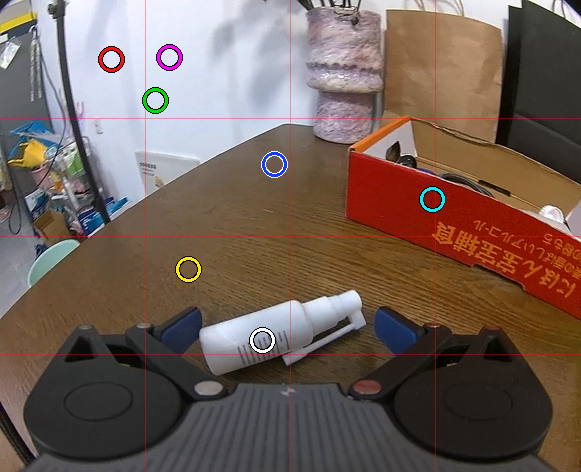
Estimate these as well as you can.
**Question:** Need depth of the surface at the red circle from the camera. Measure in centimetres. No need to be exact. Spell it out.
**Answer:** seventy-five centimetres

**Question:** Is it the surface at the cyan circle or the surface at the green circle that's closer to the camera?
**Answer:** the surface at the cyan circle

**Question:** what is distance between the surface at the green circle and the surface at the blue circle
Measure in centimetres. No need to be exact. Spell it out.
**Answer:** seventy-one centimetres

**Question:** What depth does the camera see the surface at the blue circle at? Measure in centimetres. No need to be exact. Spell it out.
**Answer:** thirty-eight centimetres

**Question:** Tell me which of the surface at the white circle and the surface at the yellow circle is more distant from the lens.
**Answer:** the surface at the yellow circle

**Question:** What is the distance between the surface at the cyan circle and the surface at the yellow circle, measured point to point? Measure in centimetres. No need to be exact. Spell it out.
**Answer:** twenty-one centimetres

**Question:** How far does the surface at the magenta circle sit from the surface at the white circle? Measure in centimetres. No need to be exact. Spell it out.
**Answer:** eighty-eight centimetres

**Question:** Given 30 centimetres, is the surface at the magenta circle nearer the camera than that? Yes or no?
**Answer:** no

